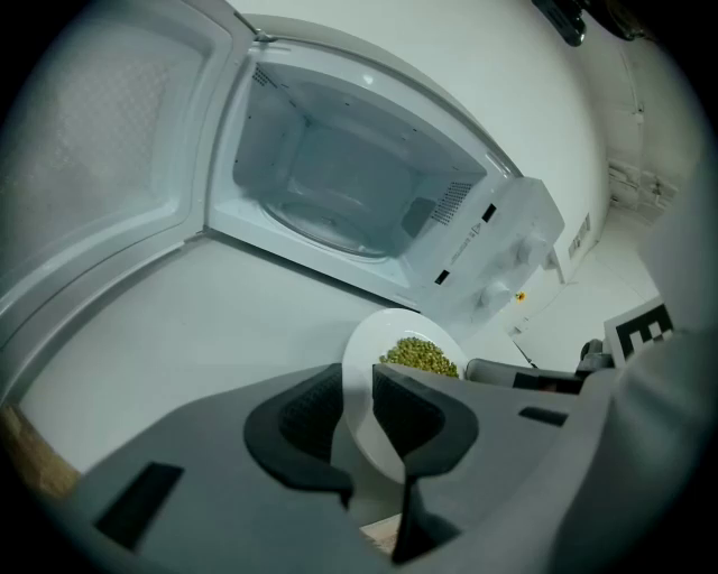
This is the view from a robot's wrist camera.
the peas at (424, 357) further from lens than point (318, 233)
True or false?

False

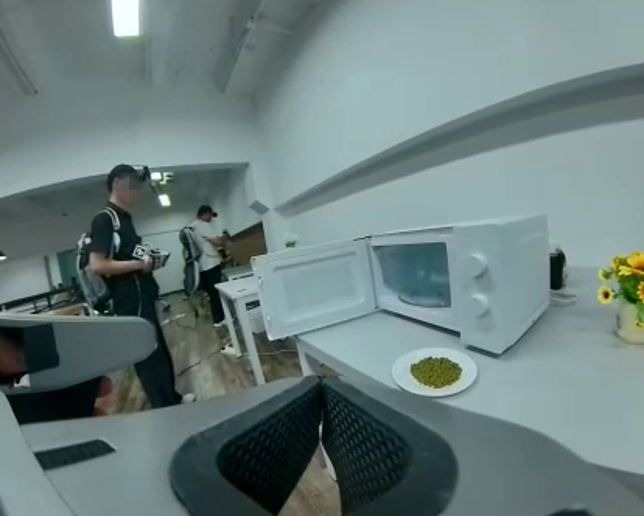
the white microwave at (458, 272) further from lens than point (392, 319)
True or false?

False

